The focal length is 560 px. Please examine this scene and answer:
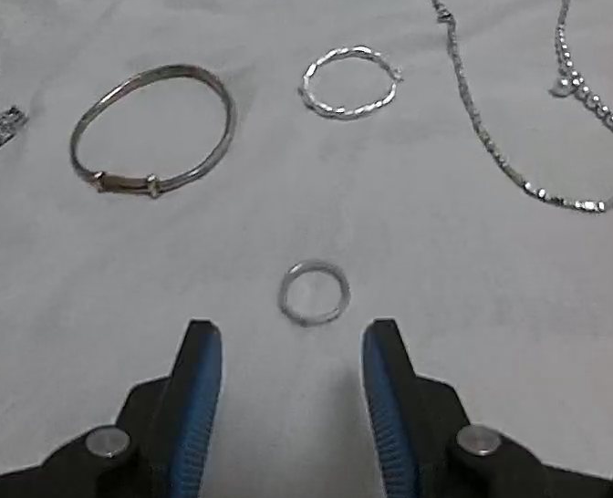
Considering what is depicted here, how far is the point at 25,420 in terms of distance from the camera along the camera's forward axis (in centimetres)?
15.6

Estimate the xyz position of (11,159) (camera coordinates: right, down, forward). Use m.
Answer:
(-0.129, -0.037, 0.218)

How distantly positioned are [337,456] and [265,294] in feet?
0.18

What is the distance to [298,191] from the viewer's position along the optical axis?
0.19 meters

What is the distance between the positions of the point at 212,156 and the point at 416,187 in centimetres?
7.5

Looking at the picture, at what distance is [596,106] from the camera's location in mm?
198

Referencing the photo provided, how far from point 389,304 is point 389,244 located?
0.069 feet

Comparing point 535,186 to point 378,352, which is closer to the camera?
point 378,352

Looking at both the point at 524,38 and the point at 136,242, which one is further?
the point at 524,38

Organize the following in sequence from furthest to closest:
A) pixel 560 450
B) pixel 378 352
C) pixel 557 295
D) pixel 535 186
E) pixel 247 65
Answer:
pixel 247 65 > pixel 535 186 > pixel 557 295 > pixel 560 450 > pixel 378 352

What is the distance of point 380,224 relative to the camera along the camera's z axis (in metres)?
0.18

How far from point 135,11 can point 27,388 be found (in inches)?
7.89

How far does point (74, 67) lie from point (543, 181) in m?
0.22

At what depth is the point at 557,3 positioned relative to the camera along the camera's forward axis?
0.772ft

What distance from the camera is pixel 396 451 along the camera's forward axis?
9.0 centimetres

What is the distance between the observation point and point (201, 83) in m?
0.23

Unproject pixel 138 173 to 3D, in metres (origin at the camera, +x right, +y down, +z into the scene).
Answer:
(-0.064, -0.028, 0.205)

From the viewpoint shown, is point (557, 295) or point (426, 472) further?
point (557, 295)

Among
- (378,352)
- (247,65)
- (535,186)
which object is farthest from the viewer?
(247,65)

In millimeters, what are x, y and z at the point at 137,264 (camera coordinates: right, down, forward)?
(-57, 6, 183)

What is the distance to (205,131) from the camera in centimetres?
21.2

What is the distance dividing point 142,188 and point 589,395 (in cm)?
16.5

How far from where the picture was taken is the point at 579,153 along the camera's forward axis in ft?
0.61
